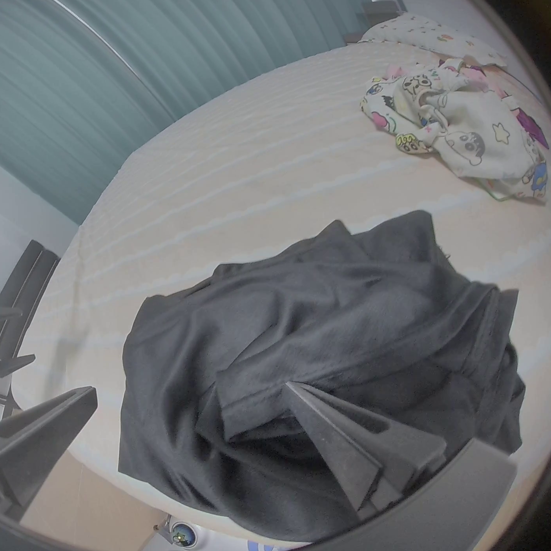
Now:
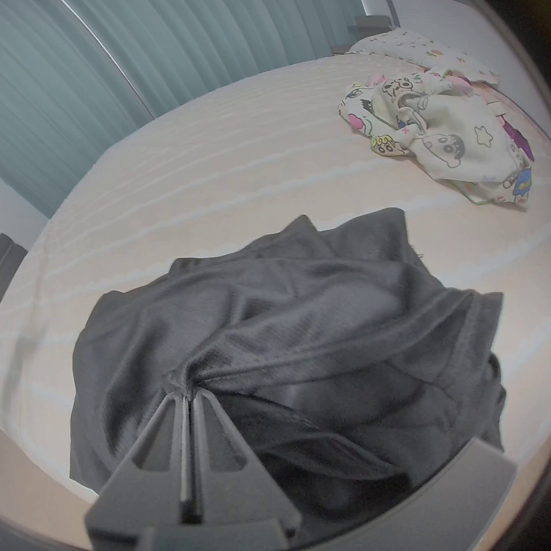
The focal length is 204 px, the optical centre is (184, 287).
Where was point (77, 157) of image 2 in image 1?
[101, 163]
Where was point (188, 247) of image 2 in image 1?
[227, 252]
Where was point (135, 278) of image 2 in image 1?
[177, 282]
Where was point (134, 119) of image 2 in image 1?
[155, 123]
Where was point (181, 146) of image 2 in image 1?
[207, 149]
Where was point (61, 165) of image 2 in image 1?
[86, 172]
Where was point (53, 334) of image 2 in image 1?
[96, 336]
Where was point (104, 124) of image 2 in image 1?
[125, 129]
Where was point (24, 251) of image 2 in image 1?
[56, 256]
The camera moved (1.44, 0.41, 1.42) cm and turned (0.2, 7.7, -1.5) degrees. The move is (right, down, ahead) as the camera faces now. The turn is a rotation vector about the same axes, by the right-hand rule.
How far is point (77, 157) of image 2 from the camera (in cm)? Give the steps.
Same point in image 1: (101, 163)
Lens distortion: too large to triangulate
Estimated depth ≈ 145.1 cm
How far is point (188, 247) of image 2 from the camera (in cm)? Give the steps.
Same point in image 1: (227, 252)
Lens distortion: small
With the camera's turn undone = (227, 252) rotated by (-0.2, -7.7, 1.5) degrees = (200, 254)
Shift in x = 200 − 188 = 12 px
Pixels from centre = 200 − 184 = 16 px
Depth = (focal length × move right − pixels from centre × move ahead) ÷ shift = (204 × 1.44 − 16 × 1.42) ÷ 12 = (293.76 − 22.72) ÷ 12 = 271.04 ÷ 12 = 22.6 cm
